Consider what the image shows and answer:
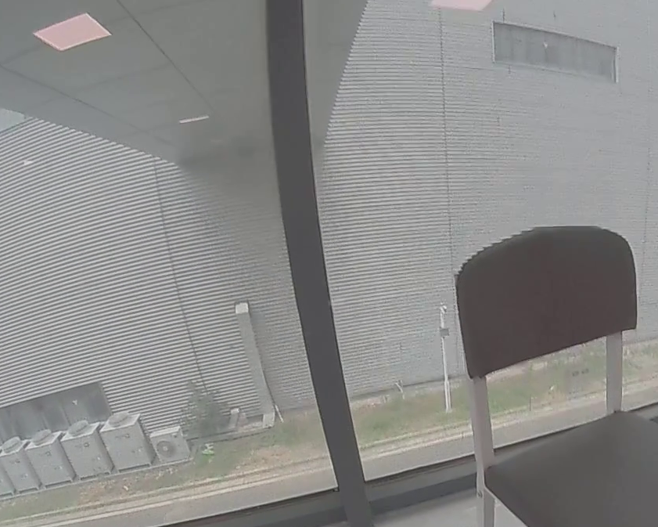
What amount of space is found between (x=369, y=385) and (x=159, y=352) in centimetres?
54.7

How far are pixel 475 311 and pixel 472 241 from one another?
543 mm

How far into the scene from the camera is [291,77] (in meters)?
0.830

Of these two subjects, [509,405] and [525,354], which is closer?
[525,354]

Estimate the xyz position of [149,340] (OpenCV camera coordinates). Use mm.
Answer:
(-447, 164, 1008)

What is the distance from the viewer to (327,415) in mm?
906

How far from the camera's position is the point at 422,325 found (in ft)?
3.497

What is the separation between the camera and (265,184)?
0.971m

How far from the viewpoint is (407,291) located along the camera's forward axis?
3.457ft

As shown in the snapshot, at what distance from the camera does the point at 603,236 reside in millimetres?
604

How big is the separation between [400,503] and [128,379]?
814 mm

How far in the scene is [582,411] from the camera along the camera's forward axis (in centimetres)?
113.1

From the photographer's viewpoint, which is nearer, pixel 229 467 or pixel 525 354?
pixel 525 354

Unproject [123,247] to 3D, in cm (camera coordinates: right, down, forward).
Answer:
(-48.0, -5.6, 97.6)

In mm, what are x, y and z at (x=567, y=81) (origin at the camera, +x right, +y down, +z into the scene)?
(611, -555, 1011)

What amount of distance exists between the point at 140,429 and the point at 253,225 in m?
0.597

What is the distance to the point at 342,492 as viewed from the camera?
0.926 m

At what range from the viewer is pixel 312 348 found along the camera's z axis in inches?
35.10

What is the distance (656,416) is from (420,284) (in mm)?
1053

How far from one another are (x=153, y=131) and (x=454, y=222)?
2.377 ft

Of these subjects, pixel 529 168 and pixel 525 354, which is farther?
pixel 529 168
